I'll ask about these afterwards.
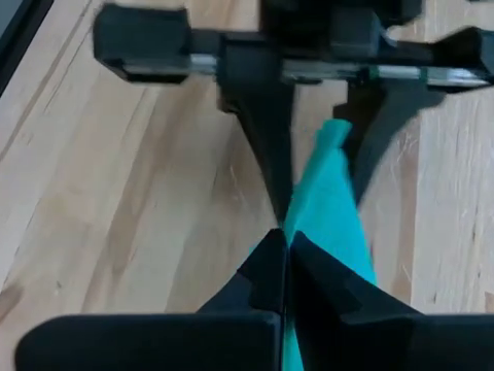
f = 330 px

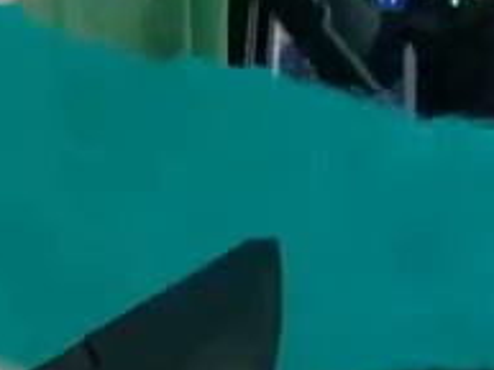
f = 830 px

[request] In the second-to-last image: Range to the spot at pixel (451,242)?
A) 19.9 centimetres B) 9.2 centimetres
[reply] A
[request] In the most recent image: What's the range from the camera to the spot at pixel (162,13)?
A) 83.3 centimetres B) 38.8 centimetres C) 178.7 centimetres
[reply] B
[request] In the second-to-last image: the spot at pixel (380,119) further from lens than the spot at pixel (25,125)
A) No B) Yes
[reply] A
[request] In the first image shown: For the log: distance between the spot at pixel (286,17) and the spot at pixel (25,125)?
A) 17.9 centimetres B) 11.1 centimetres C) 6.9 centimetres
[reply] A
